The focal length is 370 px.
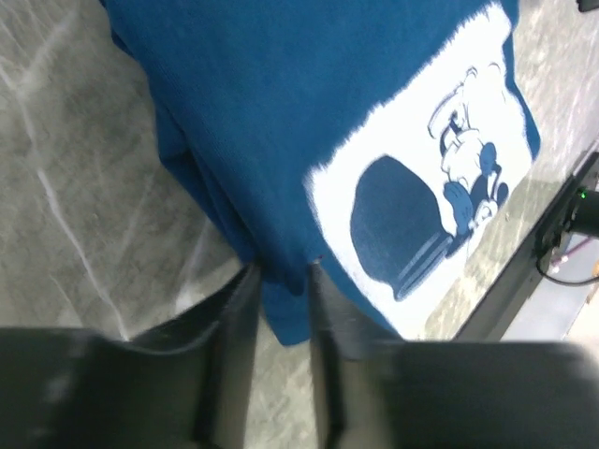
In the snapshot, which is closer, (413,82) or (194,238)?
(194,238)

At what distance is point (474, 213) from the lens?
0.724 feet

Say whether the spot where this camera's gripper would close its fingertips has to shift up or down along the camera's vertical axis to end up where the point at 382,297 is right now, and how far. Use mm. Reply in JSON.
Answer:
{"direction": "down", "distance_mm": 20}

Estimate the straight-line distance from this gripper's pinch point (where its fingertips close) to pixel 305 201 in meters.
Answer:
0.029

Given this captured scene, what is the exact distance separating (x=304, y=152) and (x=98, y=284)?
9.1 cm

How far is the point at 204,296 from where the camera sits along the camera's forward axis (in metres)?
0.162

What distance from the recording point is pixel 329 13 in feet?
0.469

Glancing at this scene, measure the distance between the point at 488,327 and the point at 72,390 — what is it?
0.477m

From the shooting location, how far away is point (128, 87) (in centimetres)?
11.9

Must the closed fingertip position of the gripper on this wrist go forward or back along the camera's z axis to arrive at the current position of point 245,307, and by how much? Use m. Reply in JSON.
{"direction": "back", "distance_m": 0.039}

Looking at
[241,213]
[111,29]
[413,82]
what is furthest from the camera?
[413,82]

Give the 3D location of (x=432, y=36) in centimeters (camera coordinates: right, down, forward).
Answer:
(6.7, -9.4, 17.9)

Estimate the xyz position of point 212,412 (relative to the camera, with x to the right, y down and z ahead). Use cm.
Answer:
(-1.7, 3.7, 7.3)

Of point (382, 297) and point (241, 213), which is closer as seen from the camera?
point (241, 213)

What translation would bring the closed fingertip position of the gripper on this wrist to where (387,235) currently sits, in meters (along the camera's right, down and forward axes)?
(0.051, -0.013, 0.034)

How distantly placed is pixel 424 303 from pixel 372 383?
188 mm

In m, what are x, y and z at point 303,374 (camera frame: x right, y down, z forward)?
(0.003, 0.092, 0.227)

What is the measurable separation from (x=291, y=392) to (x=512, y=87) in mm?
242

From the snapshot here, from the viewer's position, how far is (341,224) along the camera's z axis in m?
0.164

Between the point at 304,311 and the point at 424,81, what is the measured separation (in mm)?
127

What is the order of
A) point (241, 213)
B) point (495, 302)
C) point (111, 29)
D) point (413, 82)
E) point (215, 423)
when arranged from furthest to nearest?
point (495, 302), point (413, 82), point (241, 213), point (111, 29), point (215, 423)

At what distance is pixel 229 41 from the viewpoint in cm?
12.1

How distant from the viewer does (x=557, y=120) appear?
1.283 ft

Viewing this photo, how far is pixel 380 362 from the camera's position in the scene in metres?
0.036

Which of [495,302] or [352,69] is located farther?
[495,302]

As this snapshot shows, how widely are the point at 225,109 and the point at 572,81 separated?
429 millimetres

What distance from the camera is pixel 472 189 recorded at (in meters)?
0.217
